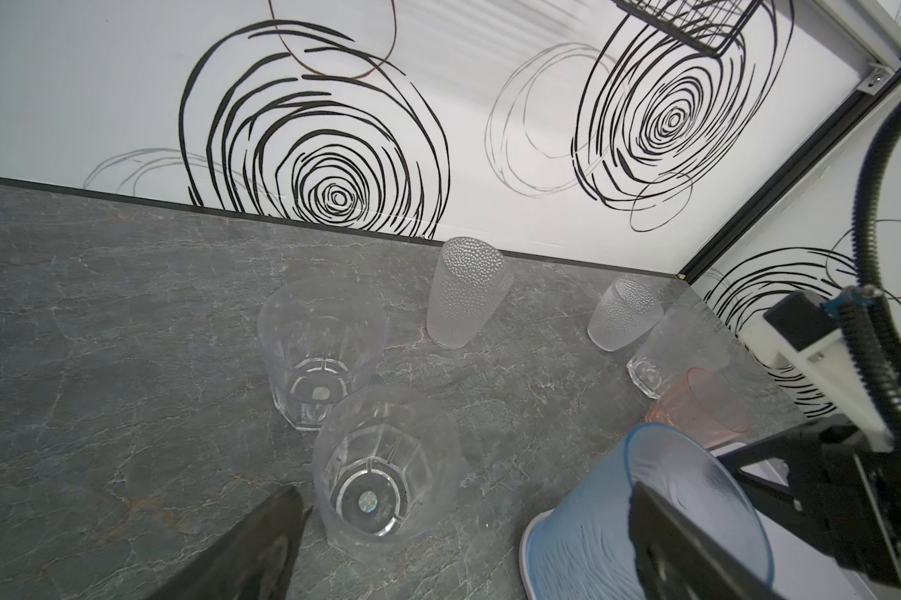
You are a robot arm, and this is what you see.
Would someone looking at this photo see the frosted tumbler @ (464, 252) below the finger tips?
no

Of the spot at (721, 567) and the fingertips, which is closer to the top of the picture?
the fingertips

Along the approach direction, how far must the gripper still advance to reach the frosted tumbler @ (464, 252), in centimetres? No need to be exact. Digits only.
28

